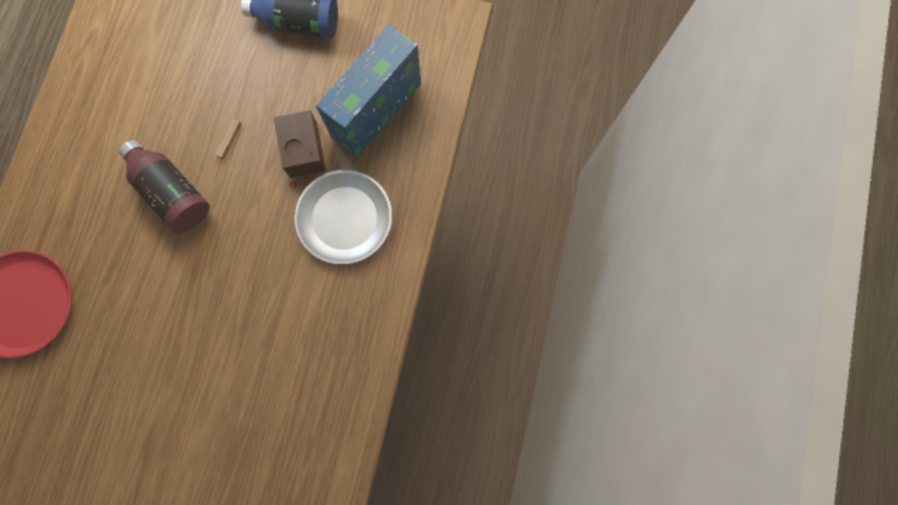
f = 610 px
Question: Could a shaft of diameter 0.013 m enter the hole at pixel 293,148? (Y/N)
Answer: Y

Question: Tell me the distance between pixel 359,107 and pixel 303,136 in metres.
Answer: 0.116 m

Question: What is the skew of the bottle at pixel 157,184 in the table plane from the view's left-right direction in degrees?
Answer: 46°

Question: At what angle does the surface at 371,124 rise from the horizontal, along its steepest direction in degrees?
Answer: 90°

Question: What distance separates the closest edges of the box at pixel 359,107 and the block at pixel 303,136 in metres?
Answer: 0.017 m

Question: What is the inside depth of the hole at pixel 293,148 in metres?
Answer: 0.006 m

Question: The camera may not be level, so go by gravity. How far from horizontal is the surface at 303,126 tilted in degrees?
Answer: 0°

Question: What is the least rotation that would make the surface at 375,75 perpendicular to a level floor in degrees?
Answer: 90°

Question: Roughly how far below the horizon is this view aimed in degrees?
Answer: 79°

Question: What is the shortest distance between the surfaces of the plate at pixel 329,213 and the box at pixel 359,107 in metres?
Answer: 0.024 m

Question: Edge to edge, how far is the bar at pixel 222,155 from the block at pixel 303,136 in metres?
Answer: 0.061 m

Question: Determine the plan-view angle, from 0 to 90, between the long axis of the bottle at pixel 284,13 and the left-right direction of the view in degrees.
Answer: 8°

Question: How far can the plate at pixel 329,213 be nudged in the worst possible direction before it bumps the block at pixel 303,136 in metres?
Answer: 0.010 m

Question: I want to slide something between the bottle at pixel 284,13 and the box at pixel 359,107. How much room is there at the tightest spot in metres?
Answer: 0.097 m

